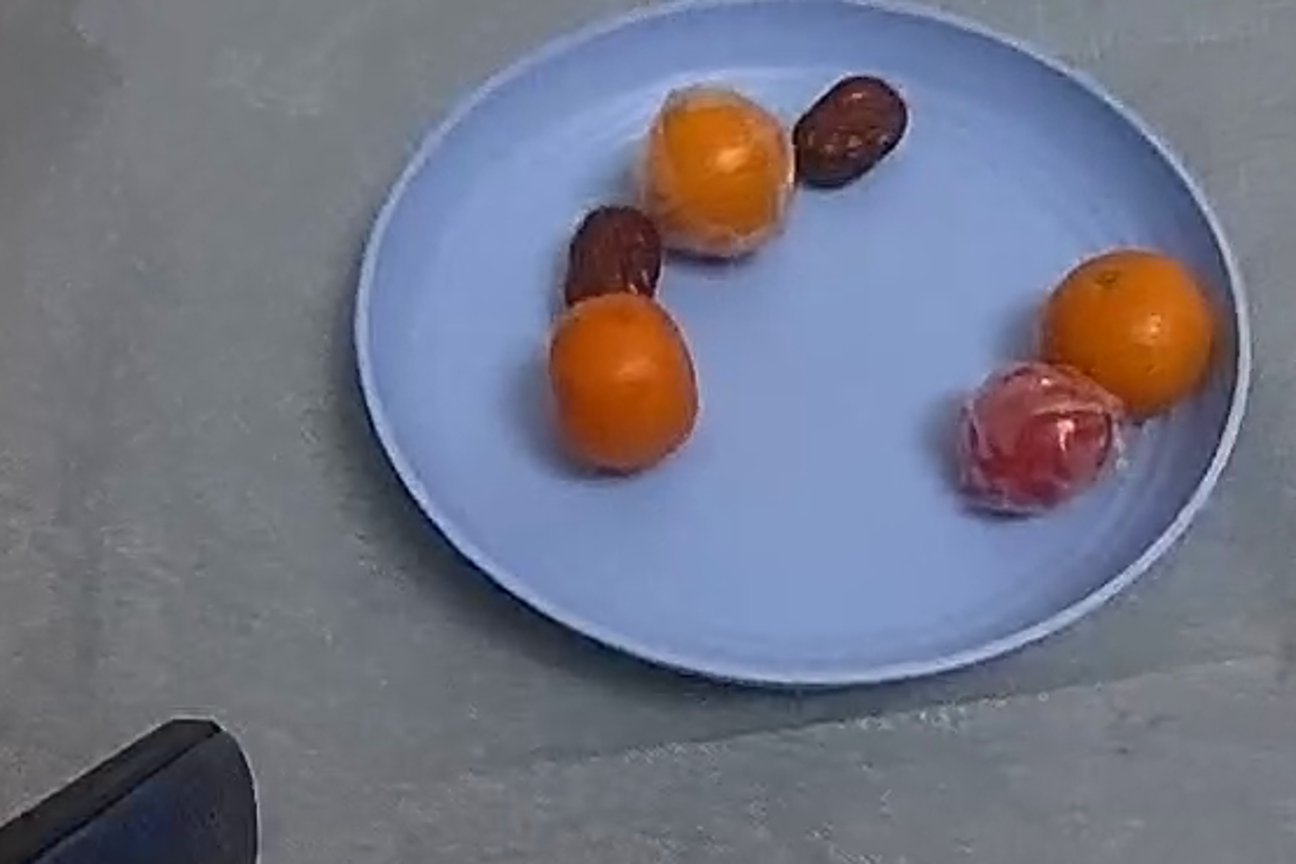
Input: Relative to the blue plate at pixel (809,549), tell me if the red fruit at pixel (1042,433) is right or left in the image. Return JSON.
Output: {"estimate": "right"}
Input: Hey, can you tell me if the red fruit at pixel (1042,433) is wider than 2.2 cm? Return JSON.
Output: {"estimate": true}
